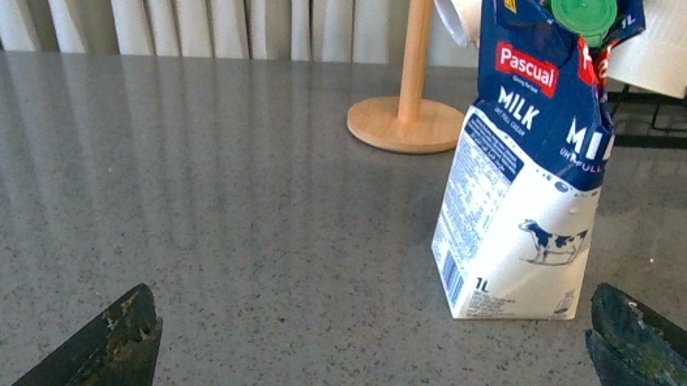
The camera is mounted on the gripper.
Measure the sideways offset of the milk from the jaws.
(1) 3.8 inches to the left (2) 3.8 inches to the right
(2)
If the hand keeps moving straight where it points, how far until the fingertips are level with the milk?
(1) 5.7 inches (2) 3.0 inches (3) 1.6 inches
(1)
